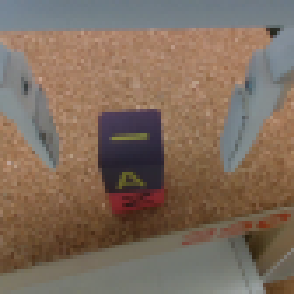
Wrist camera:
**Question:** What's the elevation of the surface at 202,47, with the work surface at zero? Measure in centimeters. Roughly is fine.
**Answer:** roughly 0 cm

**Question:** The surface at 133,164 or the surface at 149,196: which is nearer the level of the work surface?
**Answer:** the surface at 149,196

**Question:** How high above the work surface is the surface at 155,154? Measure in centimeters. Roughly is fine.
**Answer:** roughly 7 cm

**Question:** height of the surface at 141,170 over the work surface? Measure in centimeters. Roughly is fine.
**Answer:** roughly 6 cm

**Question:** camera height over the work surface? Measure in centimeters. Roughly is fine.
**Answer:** roughly 24 cm

